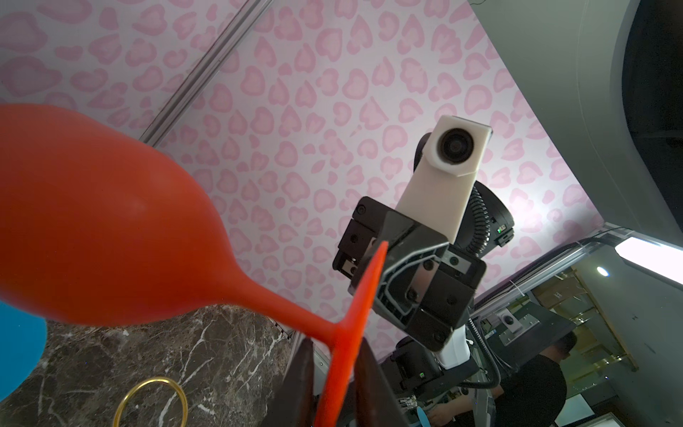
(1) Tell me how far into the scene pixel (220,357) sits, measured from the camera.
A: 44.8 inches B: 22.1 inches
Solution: B
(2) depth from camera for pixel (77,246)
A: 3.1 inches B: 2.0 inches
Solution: A
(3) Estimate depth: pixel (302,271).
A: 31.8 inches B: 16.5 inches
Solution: A
